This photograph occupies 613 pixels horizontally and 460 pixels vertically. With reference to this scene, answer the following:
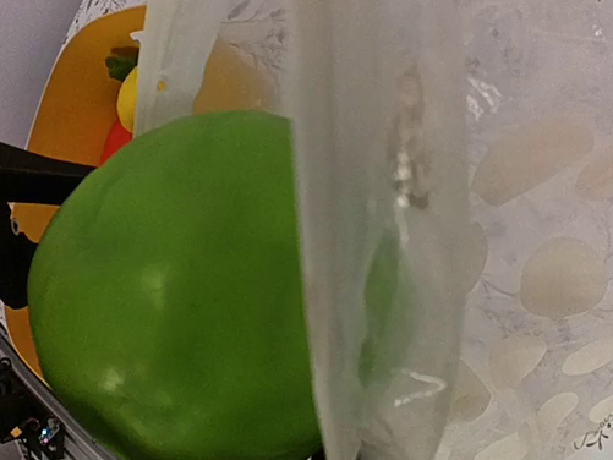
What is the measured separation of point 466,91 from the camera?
275 millimetres

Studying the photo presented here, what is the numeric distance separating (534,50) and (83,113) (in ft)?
1.33

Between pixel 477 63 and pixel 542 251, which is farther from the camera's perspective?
pixel 477 63

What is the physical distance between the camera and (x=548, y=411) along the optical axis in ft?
0.75

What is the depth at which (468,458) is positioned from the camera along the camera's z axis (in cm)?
24.1

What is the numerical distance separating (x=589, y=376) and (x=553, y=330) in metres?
0.04

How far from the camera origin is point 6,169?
9.7 centimetres

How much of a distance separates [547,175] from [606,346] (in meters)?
0.13

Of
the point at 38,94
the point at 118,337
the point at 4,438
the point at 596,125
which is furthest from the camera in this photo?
the point at 38,94

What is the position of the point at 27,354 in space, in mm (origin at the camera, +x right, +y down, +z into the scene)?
(-259, 113, 315)

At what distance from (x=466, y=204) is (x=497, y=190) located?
2.5 centimetres

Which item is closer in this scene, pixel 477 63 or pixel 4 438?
pixel 477 63

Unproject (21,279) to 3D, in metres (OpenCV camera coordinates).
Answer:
(-0.100, 0.017, 0.122)

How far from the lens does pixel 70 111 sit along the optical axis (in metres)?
0.35

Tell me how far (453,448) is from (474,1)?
1.104 feet

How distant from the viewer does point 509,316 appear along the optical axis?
254 millimetres

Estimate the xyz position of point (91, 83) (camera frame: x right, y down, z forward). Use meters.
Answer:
(-0.214, -0.143, 0.358)

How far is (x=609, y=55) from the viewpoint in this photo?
23.5 cm

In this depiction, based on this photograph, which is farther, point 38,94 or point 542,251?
point 38,94

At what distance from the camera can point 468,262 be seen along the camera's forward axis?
0.862 ft

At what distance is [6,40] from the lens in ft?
1.65

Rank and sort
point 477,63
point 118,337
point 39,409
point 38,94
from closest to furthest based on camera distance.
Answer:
point 118,337, point 477,63, point 39,409, point 38,94

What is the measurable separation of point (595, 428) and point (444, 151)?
0.22 meters
